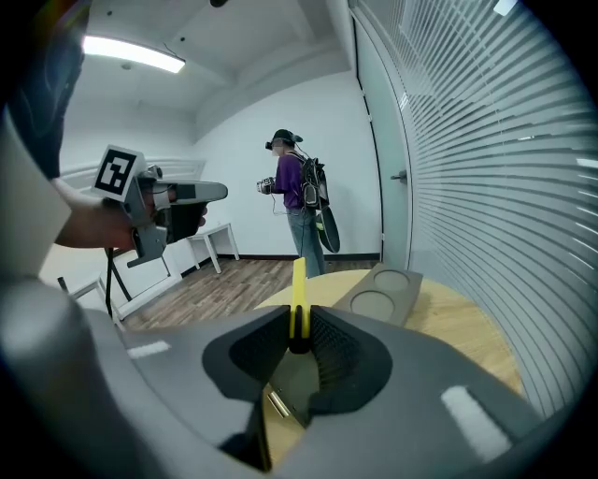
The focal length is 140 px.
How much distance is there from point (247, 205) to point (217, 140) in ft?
4.244

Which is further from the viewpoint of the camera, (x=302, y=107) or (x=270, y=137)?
(x=270, y=137)

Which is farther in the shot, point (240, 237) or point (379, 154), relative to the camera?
point (240, 237)

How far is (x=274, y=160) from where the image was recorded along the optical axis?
173.5 cm

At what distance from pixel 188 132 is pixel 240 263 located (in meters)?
2.890

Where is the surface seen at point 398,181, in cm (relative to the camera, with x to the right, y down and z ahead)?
(66.7, -37.7, 81.3)

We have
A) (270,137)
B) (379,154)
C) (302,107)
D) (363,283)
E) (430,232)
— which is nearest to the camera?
(363,283)

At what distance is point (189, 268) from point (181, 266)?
164mm

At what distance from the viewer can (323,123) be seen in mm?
1356

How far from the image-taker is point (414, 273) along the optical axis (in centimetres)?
26.5

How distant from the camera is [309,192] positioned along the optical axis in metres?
1.019

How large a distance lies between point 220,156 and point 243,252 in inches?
69.02

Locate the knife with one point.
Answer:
[297, 285]

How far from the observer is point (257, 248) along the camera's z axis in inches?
94.63

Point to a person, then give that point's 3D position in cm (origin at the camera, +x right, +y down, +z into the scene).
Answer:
[299,201], at (-0.8, -27.3, 105.7)

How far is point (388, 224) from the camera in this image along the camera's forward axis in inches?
49.31

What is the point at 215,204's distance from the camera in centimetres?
242.2

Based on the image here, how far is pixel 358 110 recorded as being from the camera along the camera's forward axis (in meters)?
1.163

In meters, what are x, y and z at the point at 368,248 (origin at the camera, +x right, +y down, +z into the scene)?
(0.866, 0.140, 1.693)
